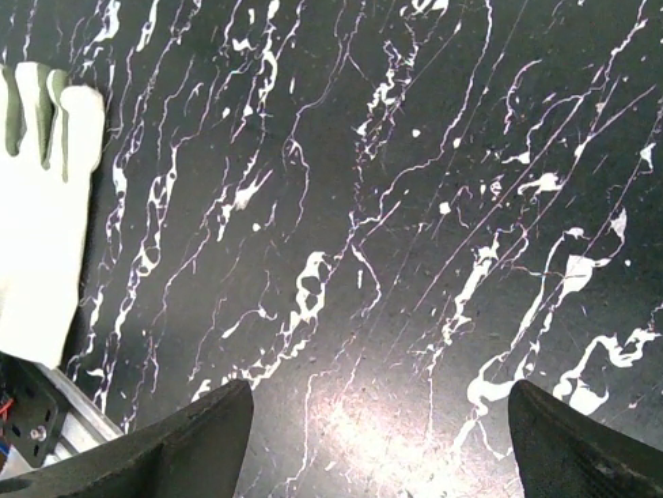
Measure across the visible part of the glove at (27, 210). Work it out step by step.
Actual size ≈ 25.9 cm
Opposite edges: (15, 355), (40, 64)
Apparent size = √((40 - 15)² + (355 - 64)²) = 292 px
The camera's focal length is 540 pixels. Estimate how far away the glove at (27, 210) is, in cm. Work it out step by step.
Distance = focal length × actual size / apparent size = 540 × 25.9 / 292 = 47.9 cm
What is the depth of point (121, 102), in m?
0.43
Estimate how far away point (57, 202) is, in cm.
45.6
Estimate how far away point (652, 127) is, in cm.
24.5
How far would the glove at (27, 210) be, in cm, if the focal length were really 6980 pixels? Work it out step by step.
Distance = focal length × actual size / apparent size = 6980 × 25.9 / 292 = 619.1 cm
